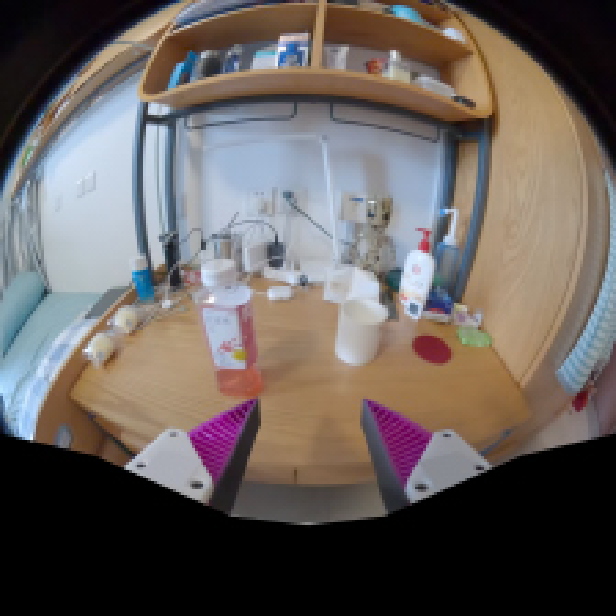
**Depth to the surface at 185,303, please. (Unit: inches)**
20.6 in

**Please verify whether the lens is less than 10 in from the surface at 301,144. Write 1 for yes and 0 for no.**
0

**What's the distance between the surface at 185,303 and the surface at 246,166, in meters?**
0.417 m

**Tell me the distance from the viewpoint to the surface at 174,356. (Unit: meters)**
0.380 m

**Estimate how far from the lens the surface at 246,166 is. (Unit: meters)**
0.589 m

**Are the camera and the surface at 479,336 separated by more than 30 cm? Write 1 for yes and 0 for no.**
1

